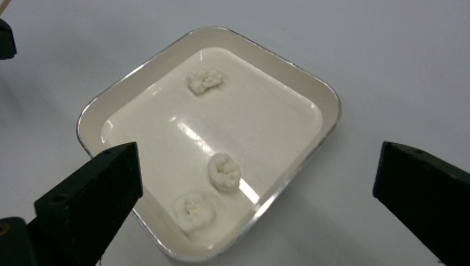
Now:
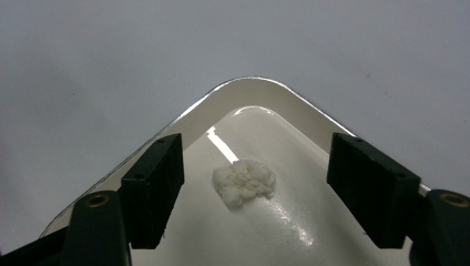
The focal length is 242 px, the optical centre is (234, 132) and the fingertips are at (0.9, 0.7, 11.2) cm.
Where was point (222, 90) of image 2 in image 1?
[193, 35]
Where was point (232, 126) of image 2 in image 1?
[199, 58]
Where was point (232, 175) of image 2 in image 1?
[197, 75]
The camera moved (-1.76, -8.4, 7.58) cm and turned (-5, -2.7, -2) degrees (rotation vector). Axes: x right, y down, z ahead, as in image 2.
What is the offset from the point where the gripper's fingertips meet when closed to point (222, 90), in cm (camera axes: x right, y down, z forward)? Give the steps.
Match in image 1: (193, 35)
Lens distortion: small
Without the rotation = (193, 35) rotated by (5, 2.7, 2) degrees = (207, 9)
Parallax in y = 9 - 90 = -81 px
Pixels from centre = 9 - 132 = -123 px
Depth = (focal length * move down - pixels from centre * move ahead) / parallax = (242 * (-8.4) - (-123) * 7.58) / (-81) = (-2032.8 - (-932.34)) / (-81) = -1100.46 / (-81) = 13.6 cm
Right of the camera = (x - centre x) * depth / focal length = (222 - 234) * 13.6 / 242 = -0.7 cm
Down from the camera = (y - centre y) * depth / focal length = (90 - 132) * 13.6 / 242 = -2.4 cm
From the fingertips = (right, down, depth) - fingertips = (-0.7, -2.4, 13.6) - (0.9, 0.7, 11.2) = (-1.6, -3.1, 2.4) cm
Is that point where the fingertips would close? no
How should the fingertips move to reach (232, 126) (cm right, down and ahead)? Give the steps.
Match in image 1: (199, 58)
Lens distortion: small
Without the rotation = (199, 58) rotated by (5, 2.7, 2) degrees = (213, 34)
Parallax in y = 34 - 126 = -92 px
Pixels from centre = 34 - 132 = -98 px
Depth = (focal length * move down - pixels from centre * move ahead) / parallax = (242 * (-8.4) - (-98) * 7.58) / (-92) = (-2032.8 - (-742.84)) / (-92) = -1289.96 / (-92) = 14.0 cm
Right of the camera = (x - centre x) * depth / focal length = (232 - 234) * 14.0 / 242 = -0.1 cm
Down from the camera = (y - centre y) * depth / focal length = (126 - 132) * 14.0 / 242 = -0.3 cm
From the fingertips = (right, down, depth) - fingertips = (-0.1, -0.3, 14.0) - (0.9, 0.7, 11.2) = (-1.0, -1.0, 2.8) cm
Is that point where the fingertips would close? no
